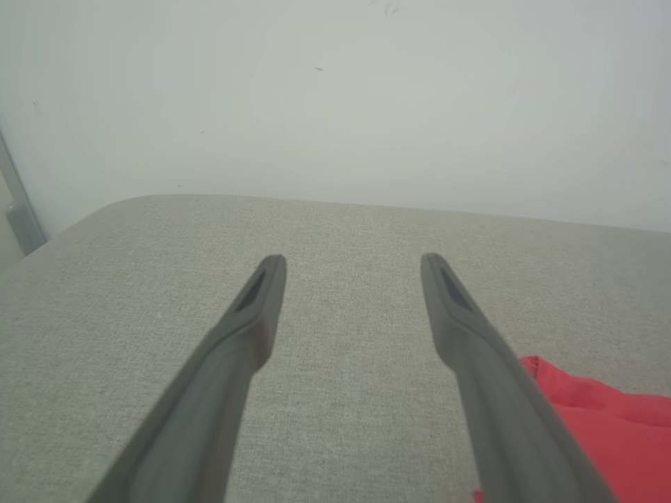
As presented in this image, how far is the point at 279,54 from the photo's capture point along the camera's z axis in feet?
1.83

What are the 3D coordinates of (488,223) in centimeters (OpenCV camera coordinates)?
(20.7, -3.8, 45.1)

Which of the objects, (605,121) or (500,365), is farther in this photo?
(605,121)

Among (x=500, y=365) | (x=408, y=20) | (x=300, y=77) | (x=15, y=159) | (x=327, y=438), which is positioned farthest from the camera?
(x=15, y=159)

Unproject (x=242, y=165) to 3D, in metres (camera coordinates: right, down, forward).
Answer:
(-0.179, -0.167, 0.674)

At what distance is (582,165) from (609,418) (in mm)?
557

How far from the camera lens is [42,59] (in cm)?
60.7

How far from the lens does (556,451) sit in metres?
0.05

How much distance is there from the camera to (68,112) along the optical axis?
2.164 ft

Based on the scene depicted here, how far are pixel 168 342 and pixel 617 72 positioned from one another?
2.401ft

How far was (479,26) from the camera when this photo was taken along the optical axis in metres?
0.50

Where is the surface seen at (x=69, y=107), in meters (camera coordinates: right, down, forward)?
(-0.491, -0.266, 0.653)

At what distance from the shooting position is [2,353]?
0.27m

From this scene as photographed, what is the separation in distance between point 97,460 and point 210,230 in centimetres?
25.9

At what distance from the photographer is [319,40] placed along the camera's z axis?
54.0 cm

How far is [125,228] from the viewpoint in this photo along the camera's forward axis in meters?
0.43

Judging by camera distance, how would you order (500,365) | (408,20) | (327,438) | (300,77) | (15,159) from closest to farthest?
1. (500,365)
2. (327,438)
3. (408,20)
4. (300,77)
5. (15,159)

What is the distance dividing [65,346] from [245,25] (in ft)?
1.68

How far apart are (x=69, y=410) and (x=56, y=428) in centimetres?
1.2

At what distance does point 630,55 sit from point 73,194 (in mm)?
1083

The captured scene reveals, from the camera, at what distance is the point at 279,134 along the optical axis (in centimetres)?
63.1

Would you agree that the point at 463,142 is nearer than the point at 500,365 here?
No

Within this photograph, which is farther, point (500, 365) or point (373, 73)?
point (373, 73)
